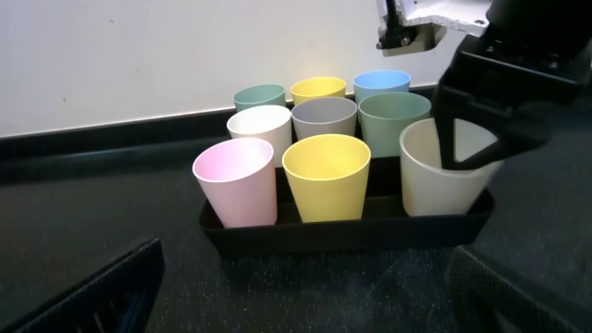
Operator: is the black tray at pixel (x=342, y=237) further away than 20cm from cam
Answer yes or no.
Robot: yes
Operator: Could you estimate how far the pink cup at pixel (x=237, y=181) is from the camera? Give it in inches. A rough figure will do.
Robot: Roughly 10in.
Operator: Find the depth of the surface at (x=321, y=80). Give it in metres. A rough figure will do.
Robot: Estimated at 0.42m.
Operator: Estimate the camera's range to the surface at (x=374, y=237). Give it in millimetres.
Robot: Around 268mm.
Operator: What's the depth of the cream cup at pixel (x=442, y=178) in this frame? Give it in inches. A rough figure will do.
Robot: Approximately 9in.
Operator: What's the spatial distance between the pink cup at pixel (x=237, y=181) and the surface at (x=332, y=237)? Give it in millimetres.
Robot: Roughly 99mm.
